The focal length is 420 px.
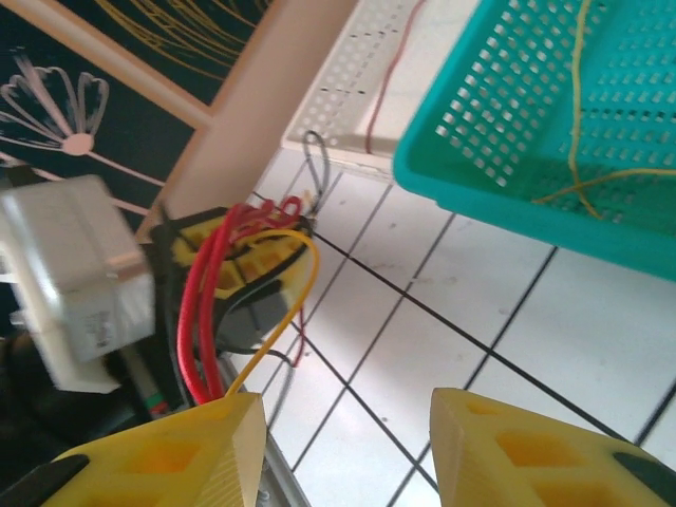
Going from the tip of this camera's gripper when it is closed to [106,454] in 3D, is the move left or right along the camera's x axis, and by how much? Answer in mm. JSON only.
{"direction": "left", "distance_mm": 38}

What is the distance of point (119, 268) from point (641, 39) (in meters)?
0.38

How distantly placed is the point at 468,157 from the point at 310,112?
256 millimetres

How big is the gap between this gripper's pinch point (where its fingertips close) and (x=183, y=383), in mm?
83

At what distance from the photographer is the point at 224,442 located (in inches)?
2.69

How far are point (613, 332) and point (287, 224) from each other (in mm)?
207

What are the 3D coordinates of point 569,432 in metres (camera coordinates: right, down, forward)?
(0.039, 0.029, 0.069)

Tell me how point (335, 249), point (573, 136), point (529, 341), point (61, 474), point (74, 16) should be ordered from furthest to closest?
point (74, 16) > point (335, 249) > point (573, 136) > point (529, 341) > point (61, 474)

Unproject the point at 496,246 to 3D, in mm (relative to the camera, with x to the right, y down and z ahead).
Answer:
(127, -9, 332)

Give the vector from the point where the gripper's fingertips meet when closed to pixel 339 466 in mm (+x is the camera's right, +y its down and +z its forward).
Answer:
(-1, 144, 262)

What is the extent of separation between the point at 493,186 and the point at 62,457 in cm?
32.2

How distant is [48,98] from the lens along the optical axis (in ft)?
1.92

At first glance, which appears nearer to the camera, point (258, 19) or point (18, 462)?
point (18, 462)

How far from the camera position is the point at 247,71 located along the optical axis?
0.71 meters

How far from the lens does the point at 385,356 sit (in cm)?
36.8

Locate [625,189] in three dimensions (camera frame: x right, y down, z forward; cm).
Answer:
(19.1, -4.5, 27.3)

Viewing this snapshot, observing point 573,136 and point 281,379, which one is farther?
point 281,379

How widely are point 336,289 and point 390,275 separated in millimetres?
73

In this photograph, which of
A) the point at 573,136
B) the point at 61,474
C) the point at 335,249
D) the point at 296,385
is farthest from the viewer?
the point at 335,249

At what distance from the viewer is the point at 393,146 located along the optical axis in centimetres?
47.5

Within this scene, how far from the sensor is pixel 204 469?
0.200ft

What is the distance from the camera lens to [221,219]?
0.636ft

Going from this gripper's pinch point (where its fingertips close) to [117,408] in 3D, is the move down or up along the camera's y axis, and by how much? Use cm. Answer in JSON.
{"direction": "down", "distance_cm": 2.6}

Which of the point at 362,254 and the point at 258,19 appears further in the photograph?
the point at 258,19

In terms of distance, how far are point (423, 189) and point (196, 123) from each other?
549 mm

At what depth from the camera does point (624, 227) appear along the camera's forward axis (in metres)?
0.17

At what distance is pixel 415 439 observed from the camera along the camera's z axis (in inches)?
12.41
